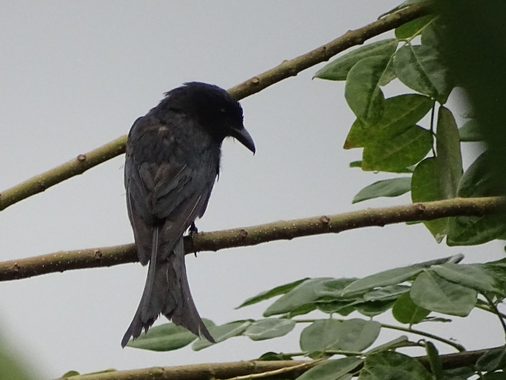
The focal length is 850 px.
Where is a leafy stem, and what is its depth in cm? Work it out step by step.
Pixel: (400, 329)
Endpoints: (292, 319), (462, 346)
Span in the image = √((462 - 292)² + (346 - 319)²) = 172 px
True span ≈ 13.9 cm
Depth = focal length × true span / span in the image = 850 × 13.9 / 172 = 68.7 cm
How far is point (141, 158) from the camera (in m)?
0.989
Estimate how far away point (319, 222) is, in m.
0.740
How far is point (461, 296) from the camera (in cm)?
64.4
